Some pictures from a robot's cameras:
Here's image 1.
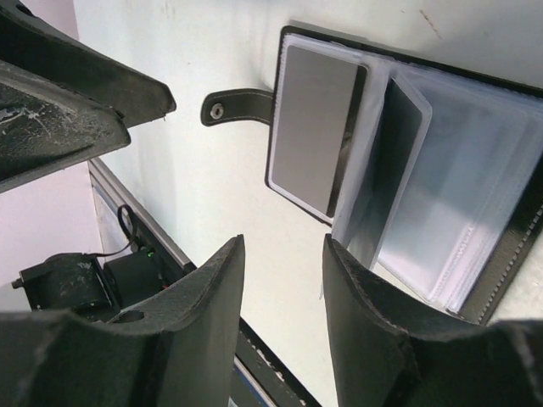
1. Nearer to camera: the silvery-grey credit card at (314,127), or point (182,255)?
The silvery-grey credit card at (314,127).
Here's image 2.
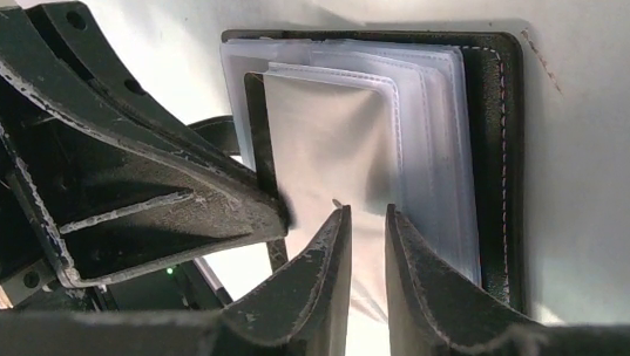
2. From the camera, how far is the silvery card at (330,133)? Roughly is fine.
Around 148mm.
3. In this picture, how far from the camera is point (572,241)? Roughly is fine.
Around 109mm.
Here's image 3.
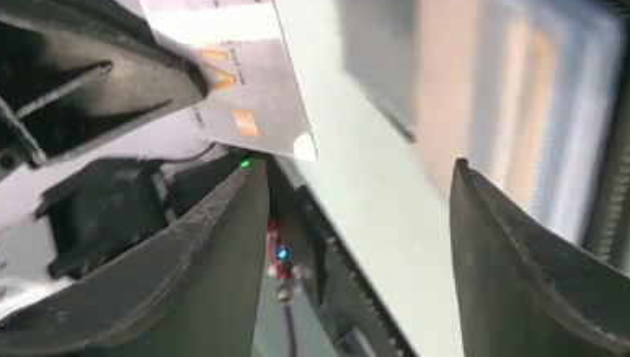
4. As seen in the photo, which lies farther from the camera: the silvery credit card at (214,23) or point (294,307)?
Point (294,307).
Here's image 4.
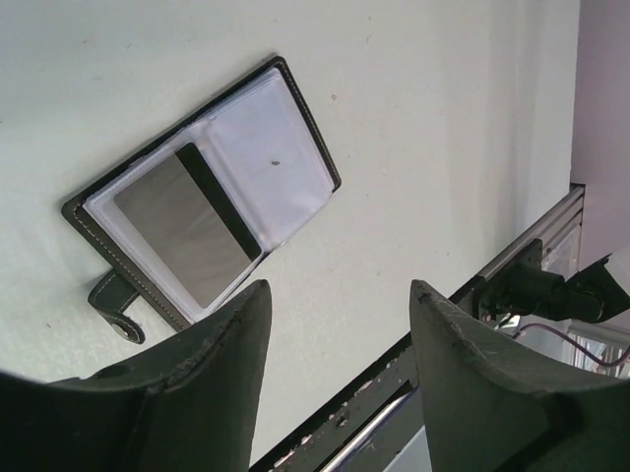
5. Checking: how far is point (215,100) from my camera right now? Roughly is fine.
Around 254mm.
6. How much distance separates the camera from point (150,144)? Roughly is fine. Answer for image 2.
Around 178mm.
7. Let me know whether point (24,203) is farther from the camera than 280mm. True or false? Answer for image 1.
True.
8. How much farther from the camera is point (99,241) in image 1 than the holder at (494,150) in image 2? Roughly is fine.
665mm.
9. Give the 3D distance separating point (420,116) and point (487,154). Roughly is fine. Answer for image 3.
Around 45mm.
